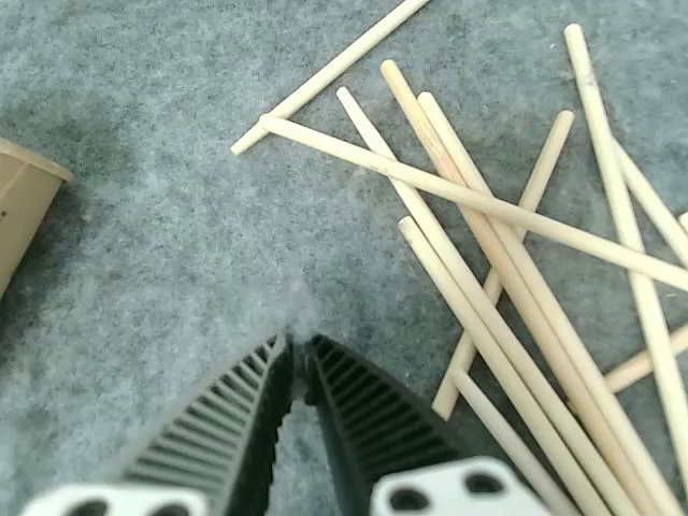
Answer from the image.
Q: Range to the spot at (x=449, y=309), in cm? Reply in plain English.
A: It's 14.7 centimeters away.
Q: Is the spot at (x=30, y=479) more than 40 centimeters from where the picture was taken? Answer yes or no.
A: no
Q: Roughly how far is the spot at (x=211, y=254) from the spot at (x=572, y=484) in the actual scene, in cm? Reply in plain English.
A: Approximately 12.1 centimeters.
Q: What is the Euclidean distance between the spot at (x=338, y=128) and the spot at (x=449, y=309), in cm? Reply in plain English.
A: Close to 6.9 centimeters.
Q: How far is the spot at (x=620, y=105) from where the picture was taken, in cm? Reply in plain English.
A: 15.5 centimeters, roughly.
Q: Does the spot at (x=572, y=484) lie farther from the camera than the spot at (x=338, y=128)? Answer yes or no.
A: no
